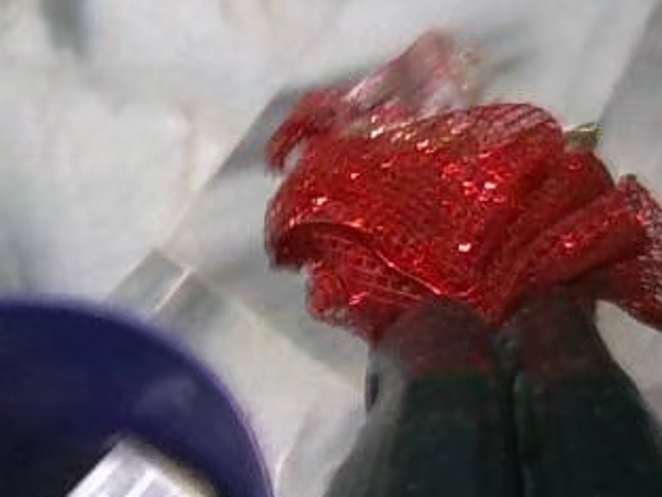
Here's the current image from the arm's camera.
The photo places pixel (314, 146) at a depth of 12.6cm.
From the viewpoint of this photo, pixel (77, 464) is 60.5cm away.
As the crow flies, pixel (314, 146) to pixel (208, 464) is 49.1cm.
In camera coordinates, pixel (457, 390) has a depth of 6.9cm.
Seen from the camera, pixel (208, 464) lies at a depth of 58.3cm.
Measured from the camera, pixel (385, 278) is 11.2cm away.
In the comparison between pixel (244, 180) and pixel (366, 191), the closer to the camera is pixel (366, 191).
